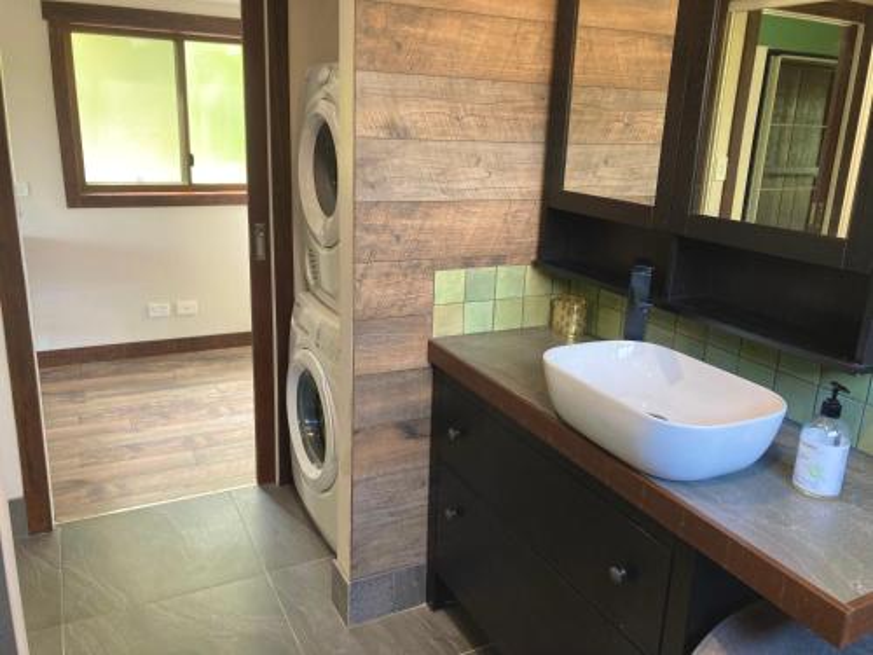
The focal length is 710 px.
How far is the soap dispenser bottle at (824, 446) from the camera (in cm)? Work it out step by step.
Edge pixels: (835, 381), (814, 496)
True span ≈ 20.5 cm
Apparent span = √((835 − 814)² + (496 − 381)²) = 117 px
Distance from the camera = focal length × true span ÷ apparent span = 710 × 20.5 ÷ 117 = 124.4 cm
